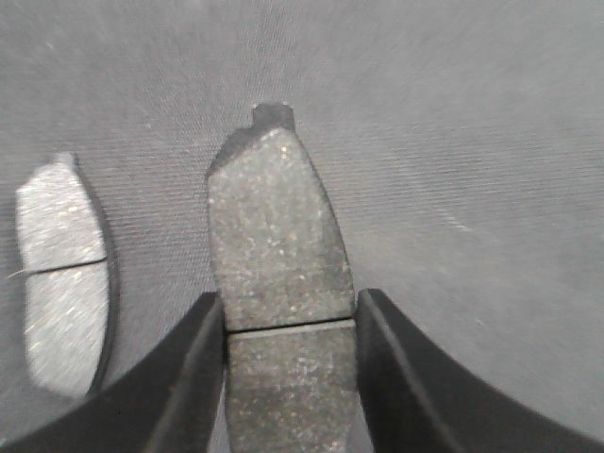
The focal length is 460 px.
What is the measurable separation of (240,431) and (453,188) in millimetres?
203

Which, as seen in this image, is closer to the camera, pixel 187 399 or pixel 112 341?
pixel 187 399

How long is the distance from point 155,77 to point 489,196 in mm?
204

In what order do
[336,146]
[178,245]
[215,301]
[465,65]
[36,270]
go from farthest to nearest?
1. [465,65]
2. [336,146]
3. [178,245]
4. [36,270]
5. [215,301]

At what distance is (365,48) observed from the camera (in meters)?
0.29

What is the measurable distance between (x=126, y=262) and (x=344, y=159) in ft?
0.43

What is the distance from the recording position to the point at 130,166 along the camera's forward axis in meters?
0.24

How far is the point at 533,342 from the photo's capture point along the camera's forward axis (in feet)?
0.86

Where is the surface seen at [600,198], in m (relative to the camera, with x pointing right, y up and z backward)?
(0.193, 0.006, -0.290)

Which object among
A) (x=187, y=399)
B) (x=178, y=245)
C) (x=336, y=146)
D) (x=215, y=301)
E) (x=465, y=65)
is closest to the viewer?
(x=187, y=399)

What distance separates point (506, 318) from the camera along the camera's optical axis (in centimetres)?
26.2

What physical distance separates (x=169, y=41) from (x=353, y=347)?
214mm

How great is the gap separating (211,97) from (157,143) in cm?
4.0

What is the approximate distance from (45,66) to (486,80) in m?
0.26

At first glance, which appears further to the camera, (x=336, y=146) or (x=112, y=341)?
(x=336, y=146)

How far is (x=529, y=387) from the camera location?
0.26 meters

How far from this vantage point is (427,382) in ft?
0.25

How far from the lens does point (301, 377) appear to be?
11.7 centimetres

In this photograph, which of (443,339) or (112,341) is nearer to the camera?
(112,341)

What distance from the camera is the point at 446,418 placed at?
0.07 m

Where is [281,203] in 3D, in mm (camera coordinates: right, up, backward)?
(-2, 1, -122)

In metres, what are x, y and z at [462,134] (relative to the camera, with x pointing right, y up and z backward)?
(0.106, 0.044, -0.284)

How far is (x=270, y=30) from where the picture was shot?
278mm
